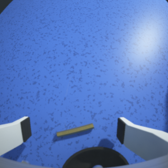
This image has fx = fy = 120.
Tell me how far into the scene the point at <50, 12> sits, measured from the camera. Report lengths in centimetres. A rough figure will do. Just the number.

24

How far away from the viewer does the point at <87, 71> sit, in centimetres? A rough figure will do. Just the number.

17

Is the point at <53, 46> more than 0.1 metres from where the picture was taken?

Yep

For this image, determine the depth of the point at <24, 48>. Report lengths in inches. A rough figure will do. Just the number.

8

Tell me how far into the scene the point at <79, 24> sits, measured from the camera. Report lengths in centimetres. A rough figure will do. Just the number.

22

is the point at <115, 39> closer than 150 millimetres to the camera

Nope

